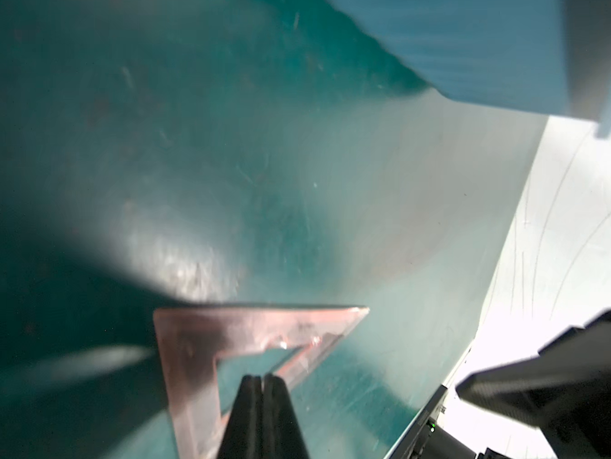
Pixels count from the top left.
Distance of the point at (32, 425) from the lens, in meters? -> 0.058m.
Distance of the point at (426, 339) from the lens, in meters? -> 0.339m.
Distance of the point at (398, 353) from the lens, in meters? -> 0.266m.
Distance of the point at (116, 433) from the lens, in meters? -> 0.074m.
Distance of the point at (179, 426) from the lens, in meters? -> 0.091m.
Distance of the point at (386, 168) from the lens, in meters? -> 0.143m.
